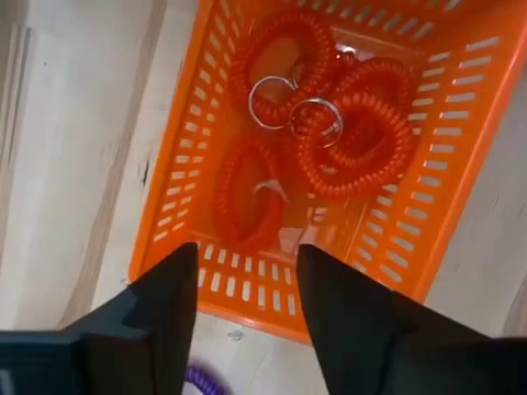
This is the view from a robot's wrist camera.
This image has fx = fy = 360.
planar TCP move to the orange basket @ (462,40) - Right: 89 millimeters, up: 68 millimeters
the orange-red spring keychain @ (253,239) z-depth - 190 millimeters
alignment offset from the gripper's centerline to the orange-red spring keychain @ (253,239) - Right: 6 millimeters, down: 29 millimeters
